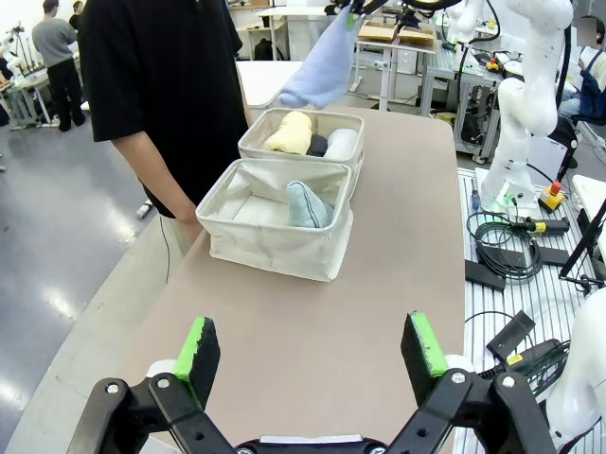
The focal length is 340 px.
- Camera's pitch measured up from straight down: 46 deg
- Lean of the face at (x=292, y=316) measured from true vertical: 90 deg
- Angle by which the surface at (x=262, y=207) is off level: 0 deg
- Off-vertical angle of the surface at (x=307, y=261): 1 deg
